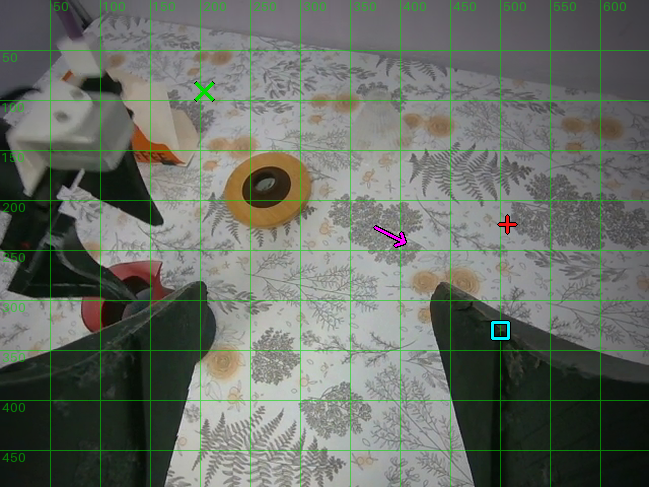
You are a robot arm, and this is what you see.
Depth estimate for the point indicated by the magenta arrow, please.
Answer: Approximately 49.1 centimeters
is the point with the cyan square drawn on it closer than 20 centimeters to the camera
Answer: Yes
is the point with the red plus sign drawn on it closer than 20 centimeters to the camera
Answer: No
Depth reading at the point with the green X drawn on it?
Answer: Approximately 66.7 centimeters
